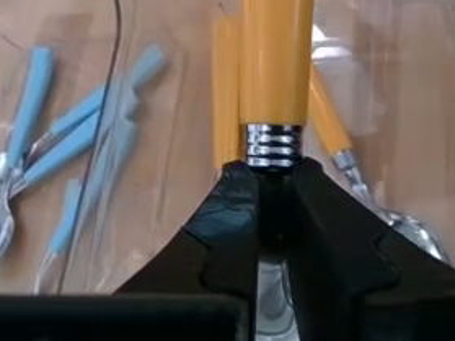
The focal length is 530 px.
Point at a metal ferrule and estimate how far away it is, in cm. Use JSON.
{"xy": [276, 142], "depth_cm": 10.6}
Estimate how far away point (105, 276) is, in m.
0.306
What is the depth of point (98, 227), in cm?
31.9
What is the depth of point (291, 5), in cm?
10.6
